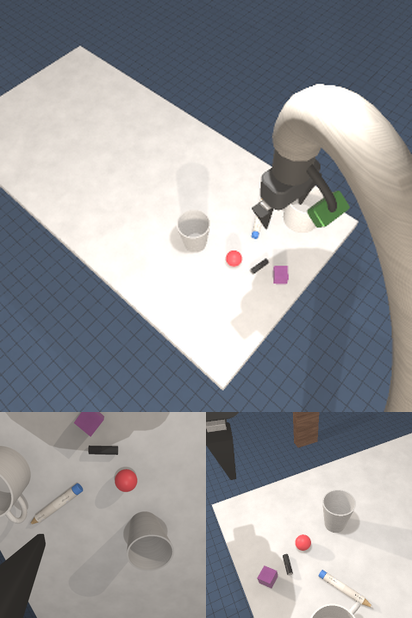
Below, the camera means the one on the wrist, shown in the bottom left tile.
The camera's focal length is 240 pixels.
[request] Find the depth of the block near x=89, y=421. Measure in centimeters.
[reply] approximately 36.1 cm
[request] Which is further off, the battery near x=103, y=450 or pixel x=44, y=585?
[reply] pixel x=44, y=585
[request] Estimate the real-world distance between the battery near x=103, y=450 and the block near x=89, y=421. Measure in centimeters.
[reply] approximately 5.5 cm
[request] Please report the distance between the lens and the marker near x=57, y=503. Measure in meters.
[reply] approximately 0.453 m
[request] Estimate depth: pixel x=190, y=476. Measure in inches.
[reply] approximately 17.2 in
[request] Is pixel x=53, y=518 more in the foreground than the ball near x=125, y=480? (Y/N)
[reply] N
